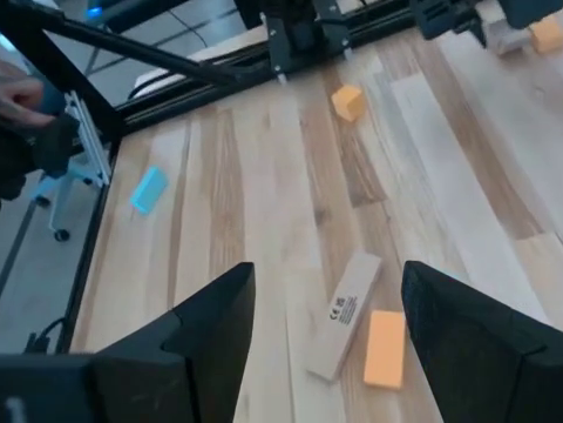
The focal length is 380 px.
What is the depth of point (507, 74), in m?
0.46
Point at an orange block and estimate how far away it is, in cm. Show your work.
Position in the image: (384, 349)
Endpoints: (383, 386), (386, 310)
Apparent span = √((386 − 383)² + (386 − 310)²) = 76 px
Real span ≈ 6.2 cm
Distance = focal length × real span ÷ apparent span = 380 × 6.2 ÷ 76 = 31.0 cm
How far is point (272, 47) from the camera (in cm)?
61.0
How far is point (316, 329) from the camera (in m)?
0.36
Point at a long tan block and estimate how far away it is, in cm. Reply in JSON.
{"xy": [343, 311], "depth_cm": 34.9}
